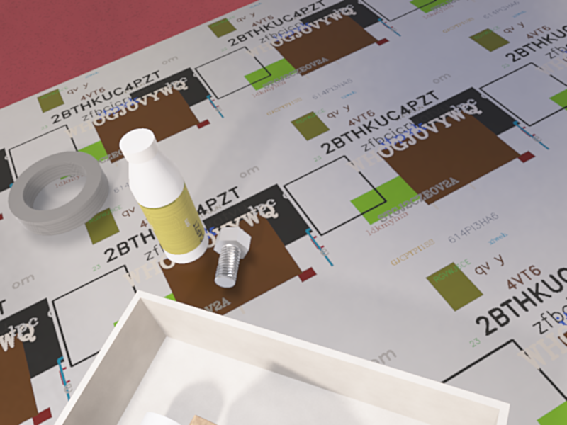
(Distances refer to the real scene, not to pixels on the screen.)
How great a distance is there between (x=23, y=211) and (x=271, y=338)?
361mm

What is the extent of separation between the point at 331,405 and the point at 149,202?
238 millimetres

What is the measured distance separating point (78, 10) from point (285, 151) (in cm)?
229.4

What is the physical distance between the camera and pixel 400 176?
0.619 meters

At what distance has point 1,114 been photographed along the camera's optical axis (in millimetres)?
803

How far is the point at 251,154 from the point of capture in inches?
26.59

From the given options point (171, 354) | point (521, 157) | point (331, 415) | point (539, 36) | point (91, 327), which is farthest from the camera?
point (539, 36)

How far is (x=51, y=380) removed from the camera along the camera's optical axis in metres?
0.526

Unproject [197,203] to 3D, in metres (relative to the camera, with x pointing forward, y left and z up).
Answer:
(0.638, 0.097, 0.010)

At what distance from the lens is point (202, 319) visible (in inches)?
18.20

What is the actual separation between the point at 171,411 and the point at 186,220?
0.173 m

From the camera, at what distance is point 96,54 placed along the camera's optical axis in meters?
2.330

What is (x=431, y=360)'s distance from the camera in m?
0.484

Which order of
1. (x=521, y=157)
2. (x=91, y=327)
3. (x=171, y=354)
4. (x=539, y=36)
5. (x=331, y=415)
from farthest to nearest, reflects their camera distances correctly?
1. (x=539, y=36)
2. (x=521, y=157)
3. (x=91, y=327)
4. (x=171, y=354)
5. (x=331, y=415)

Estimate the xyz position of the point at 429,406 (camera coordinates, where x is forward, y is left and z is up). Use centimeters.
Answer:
(42.0, -10.8, -14.3)

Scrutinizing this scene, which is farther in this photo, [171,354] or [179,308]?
[171,354]

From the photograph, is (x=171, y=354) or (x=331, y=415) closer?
(x=331, y=415)

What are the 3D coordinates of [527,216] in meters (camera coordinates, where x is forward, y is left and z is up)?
(0.561, -0.242, -0.004)

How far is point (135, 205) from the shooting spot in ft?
2.136

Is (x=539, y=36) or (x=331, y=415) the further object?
(x=539, y=36)

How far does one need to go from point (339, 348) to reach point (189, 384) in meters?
0.135

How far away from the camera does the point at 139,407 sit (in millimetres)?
492

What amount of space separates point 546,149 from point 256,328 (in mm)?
383
